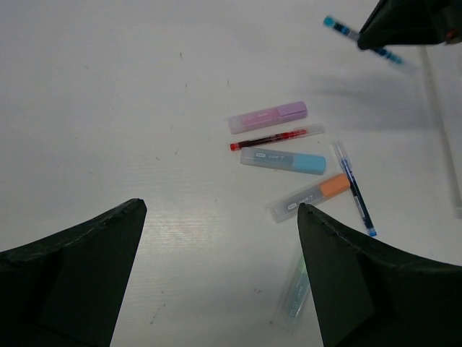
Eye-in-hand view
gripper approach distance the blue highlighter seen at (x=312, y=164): 176 mm
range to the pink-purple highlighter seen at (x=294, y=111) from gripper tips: 296 mm
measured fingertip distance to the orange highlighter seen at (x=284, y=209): 241 mm
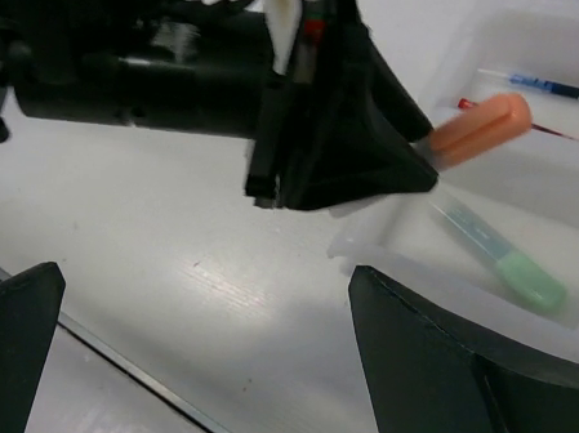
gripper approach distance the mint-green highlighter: 124 mm
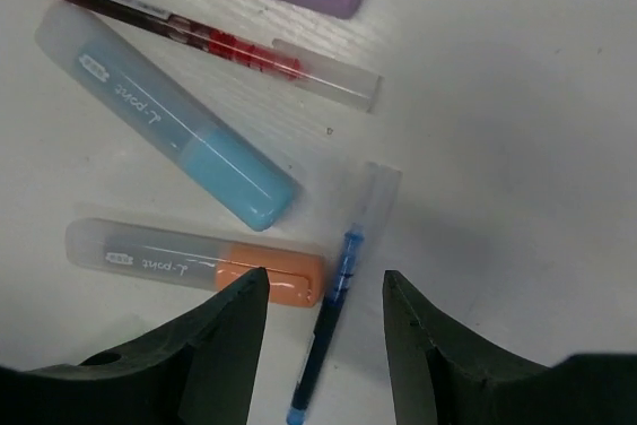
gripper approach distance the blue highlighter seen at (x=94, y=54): 78 mm
